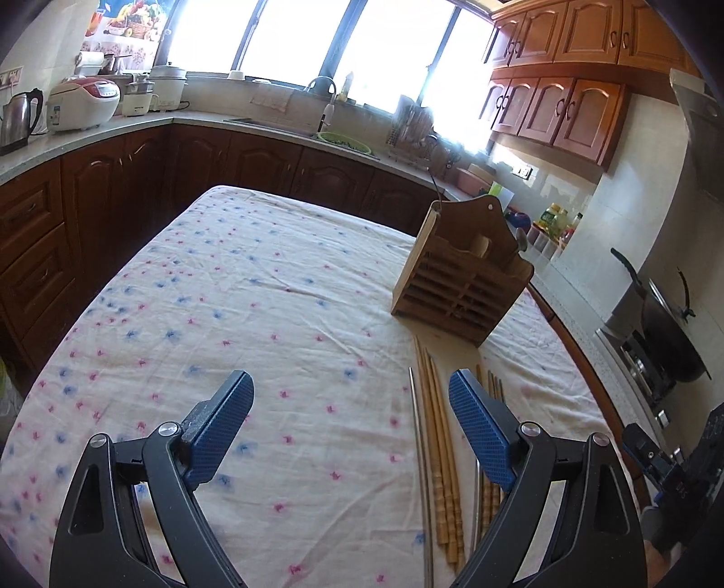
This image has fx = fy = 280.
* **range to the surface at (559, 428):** 27 cm.
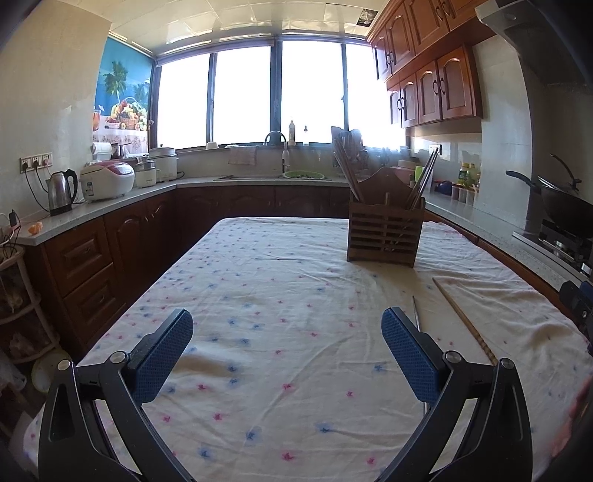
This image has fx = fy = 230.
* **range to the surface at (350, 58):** 165 cm.
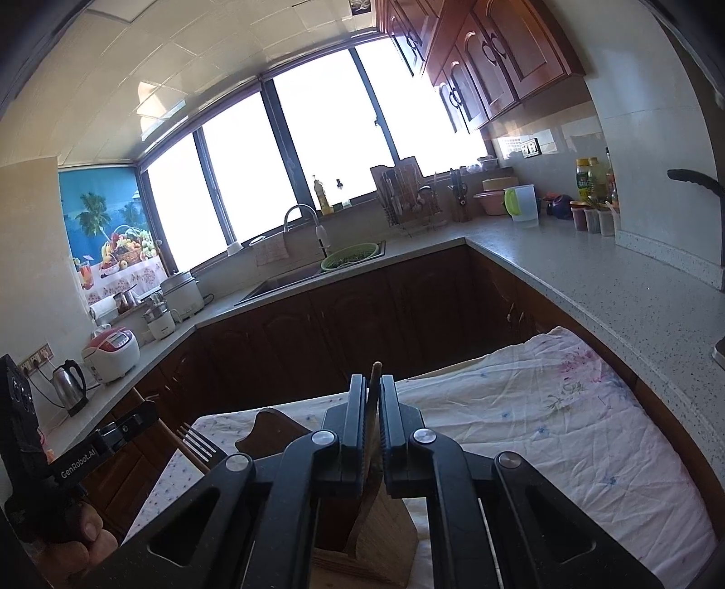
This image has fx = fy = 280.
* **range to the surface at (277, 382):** 142 cm.
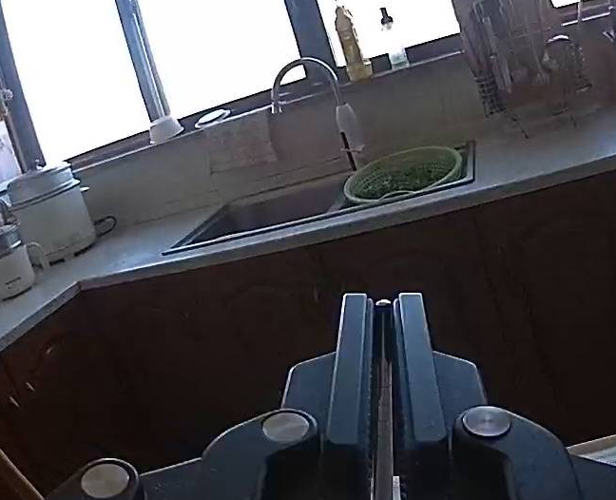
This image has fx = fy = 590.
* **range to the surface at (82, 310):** 154 cm.
